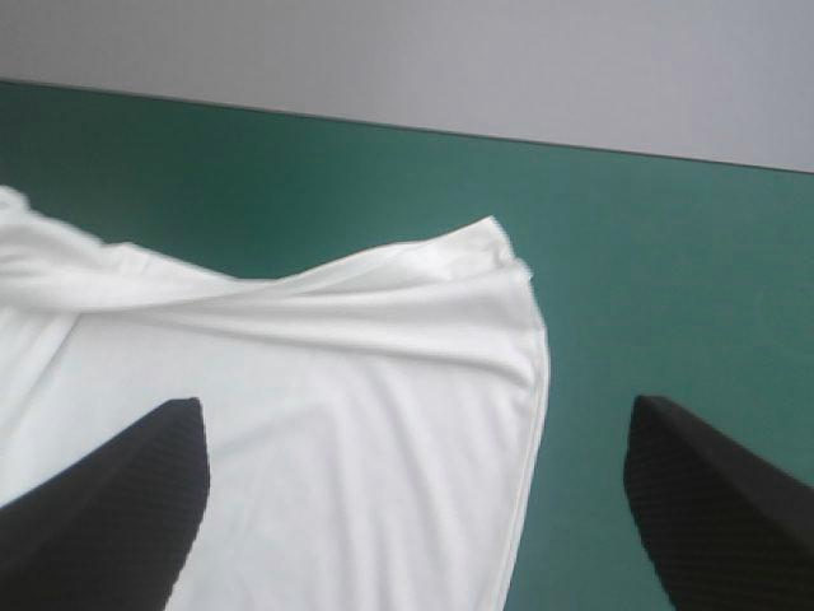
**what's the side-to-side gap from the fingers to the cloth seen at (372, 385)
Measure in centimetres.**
2.5 centimetres to the left

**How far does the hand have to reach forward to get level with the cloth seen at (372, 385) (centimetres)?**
26.6 centimetres

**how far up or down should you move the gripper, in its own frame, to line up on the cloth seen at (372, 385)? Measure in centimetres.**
14.5 centimetres down

